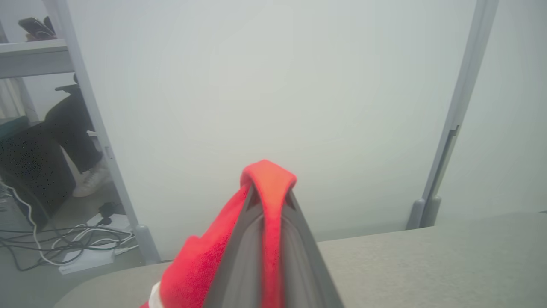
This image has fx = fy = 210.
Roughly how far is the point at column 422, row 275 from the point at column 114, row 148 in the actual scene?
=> 0.68 metres
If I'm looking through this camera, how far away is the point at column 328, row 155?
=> 0.60 metres
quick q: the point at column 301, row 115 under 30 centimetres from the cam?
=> no
